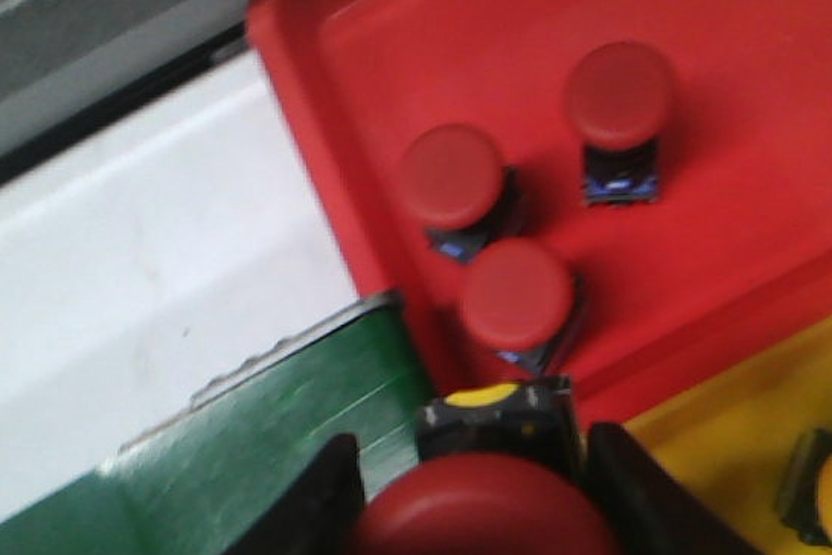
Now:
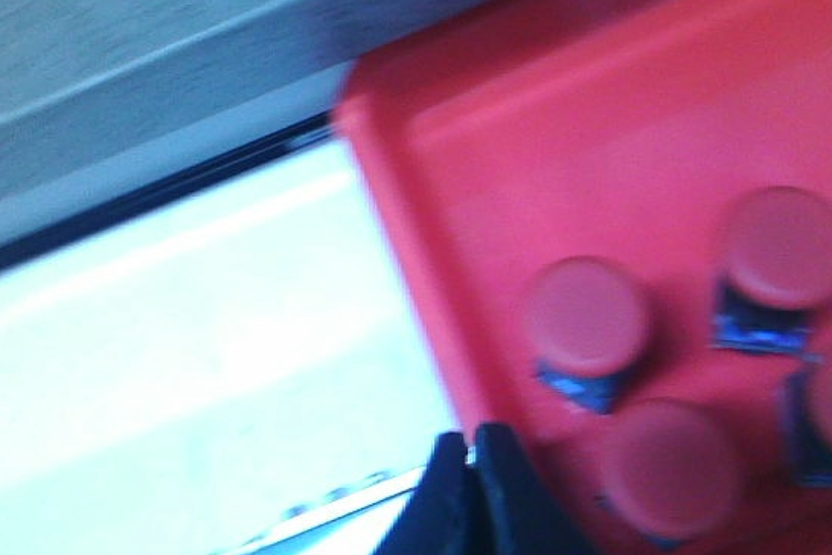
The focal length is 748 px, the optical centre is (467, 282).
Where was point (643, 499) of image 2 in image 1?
[499, 319]
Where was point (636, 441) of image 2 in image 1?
[491, 274]
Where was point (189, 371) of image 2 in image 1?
[134, 284]
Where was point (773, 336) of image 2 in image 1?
[626, 183]
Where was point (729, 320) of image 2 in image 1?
[591, 178]
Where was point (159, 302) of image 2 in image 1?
[99, 228]
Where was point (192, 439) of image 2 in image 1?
[144, 342]
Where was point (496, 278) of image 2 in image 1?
[394, 170]
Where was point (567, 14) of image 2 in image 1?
out of view
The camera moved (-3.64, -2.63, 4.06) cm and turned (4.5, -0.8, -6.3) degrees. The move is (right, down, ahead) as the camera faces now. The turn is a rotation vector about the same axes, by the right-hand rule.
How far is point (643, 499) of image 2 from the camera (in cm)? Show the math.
Match in image 1: (499, 319)
Lens distortion: small
Corrected for the turn = (499, 319) rotated by (-4.5, 0.8, 6.3) degrees = (502, 382)
Parallax in x = 502 - 643 = -141 px
Pixels from centre = 502 - 467 = 35 px
Depth = (focal length · move right - pixels from centre · move ahead) / parallax = (748 · (-3.64) - 35 · 4.06) / (-141) = (-2722.72 - 142.1) / (-141) = -2864.82 / (-141) = 20.3 cm
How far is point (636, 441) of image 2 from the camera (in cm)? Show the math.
Match in image 1: (491, 274)
Lens distortion: small
Corrected for the turn = (491, 274) rotated by (-4.5, 0.8, 6.3) degrees = (499, 336)
Parallax in x = 499 - 636 = -137 px
Pixels from centre = 499 - 467 = 32 px
Depth = (focal length · move right - pixels from centre · move ahead) / parallax = (748 · (-3.64) - 32 · 4.06) / (-137) = (-2722.72 - 129.92) / (-137) = -2852.64 / (-137) = 20.8 cm
